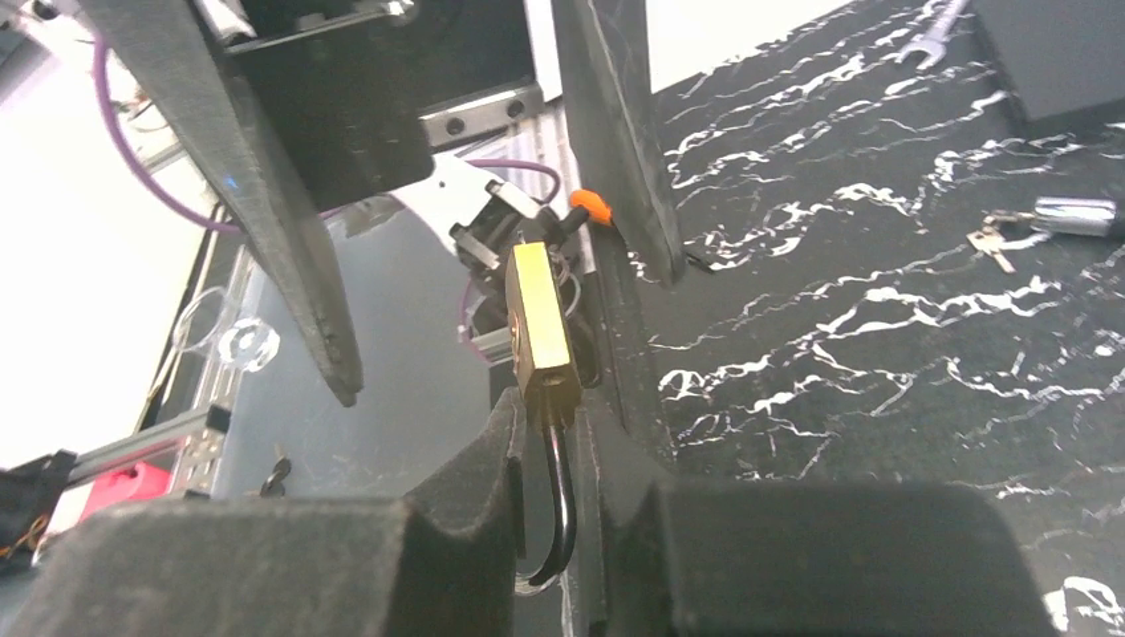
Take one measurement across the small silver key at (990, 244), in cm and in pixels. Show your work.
Physical size ~ 3.5 cm
Endpoints: (977, 231), (1013, 267)
Size in the image = sqrt((1013 - 977)**2 + (267 - 231)**2) = 51 px
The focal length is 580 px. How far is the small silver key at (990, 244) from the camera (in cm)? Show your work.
Distance from the camera = focal length * physical size / size in the image = 580 * 3.5 / 51 = 39.8 cm
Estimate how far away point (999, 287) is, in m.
0.40
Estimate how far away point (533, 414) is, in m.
0.12
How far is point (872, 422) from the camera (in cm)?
39.6
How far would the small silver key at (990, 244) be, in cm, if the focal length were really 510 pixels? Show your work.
Distance from the camera = focal length * physical size / size in the image = 510 * 3.5 / 51 = 35.0 cm
